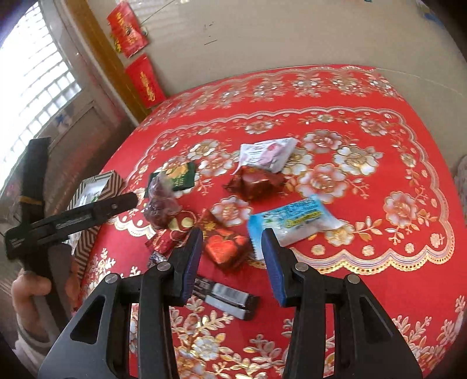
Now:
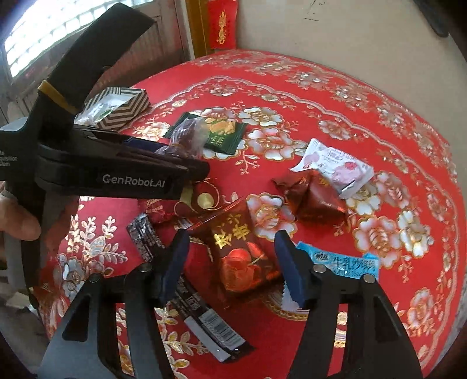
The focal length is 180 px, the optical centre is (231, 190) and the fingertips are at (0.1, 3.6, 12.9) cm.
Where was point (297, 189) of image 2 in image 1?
[234, 184]
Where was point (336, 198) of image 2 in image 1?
[267, 175]
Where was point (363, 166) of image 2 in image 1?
[282, 141]
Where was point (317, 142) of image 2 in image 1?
[246, 145]
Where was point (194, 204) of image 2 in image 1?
[181, 227]
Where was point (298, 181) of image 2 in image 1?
[234, 179]
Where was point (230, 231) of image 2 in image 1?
[204, 229]
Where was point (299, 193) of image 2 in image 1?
[237, 186]
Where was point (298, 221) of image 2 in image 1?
[251, 204]
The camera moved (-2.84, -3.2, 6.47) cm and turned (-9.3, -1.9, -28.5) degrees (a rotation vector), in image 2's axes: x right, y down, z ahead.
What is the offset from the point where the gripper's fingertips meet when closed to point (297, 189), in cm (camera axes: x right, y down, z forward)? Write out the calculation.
Match in image 1: (234, 184)
Lens distortion: too large to triangulate
Depth by eye ≈ 12.8 cm
Right of the camera ≈ 5.0 cm
Down from the camera ≈ -0.1 cm
Offset = (right, down, depth) - fingertips = (5.0, -0.1, 12.8) - (0.1, 3.6, 12.9) = (4.9, -3.7, -0.1) cm
Between the fingers? no
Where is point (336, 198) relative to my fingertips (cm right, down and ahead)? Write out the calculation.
Match in image 1: (267, 175)
Lens distortion: too large to triangulate
Depth by eye ≈ 11.6 cm
Right of the camera ≈ 7.7 cm
Down from the camera ≈ 0.6 cm
Offset = (right, down, depth) - fingertips = (7.7, 0.6, 11.6) - (0.1, 3.6, 12.9) = (7.6, -3.0, -1.3) cm
Between the fingers? no
